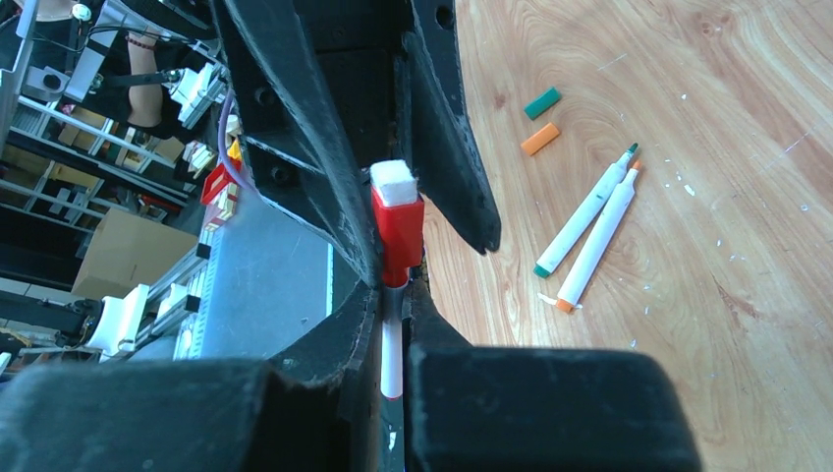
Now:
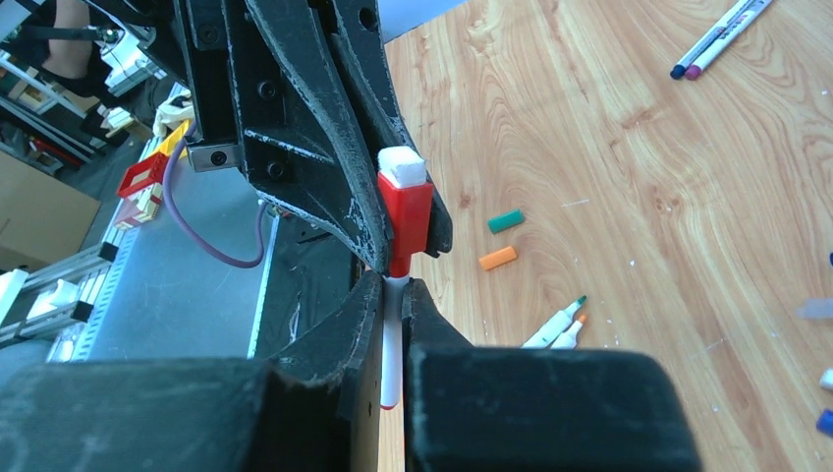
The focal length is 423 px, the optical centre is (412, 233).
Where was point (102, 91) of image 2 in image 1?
[178, 129]
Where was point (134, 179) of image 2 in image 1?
[212, 185]
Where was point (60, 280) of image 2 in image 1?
[173, 284]
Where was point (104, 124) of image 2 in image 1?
[190, 168]
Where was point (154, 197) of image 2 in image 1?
[230, 195]
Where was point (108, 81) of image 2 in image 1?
[180, 116]
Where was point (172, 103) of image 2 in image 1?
[231, 112]
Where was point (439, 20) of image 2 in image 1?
out of view
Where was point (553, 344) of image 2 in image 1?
[610, 199]
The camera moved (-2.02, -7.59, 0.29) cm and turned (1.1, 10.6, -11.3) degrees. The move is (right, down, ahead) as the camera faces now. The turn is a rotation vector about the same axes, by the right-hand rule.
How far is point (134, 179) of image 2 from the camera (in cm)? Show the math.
Same point in image 1: (212, 185)
Lens distortion: small
Without the rotation = (212, 185) rotated by (-1.1, -10.6, 11.3) degrees = (122, 138)
Disparity in y = 138 - 179 = -41 px
Pixels from centre = 138 - 233 = -95 px
Depth = (focal length * move down - pixels from centre * move ahead) / disparity = (423 * (-7.59) - (-95) * 0.29) / (-41) = (-3210.57 - (-27.55)) / (-41) = -3183.02 / (-41) = 77.6 cm
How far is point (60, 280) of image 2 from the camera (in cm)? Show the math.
Same point in image 1: (173, 284)
Lens distortion: small
Without the rotation = (173, 284) rotated by (-1.1, -10.6, 11.3) degrees = (49, 237)
Disparity in y = 237 - 280 = -43 px
Pixels from centre = 237 - 233 = 4 px
Depth = (focal length * move down - pixels from centre * move ahead) / disparity = (423 * (-7.59) - 4 * 0.29) / (-43) = (-3210.57 - 1.16) / (-43) = -3211.73 / (-43) = 74.7 cm
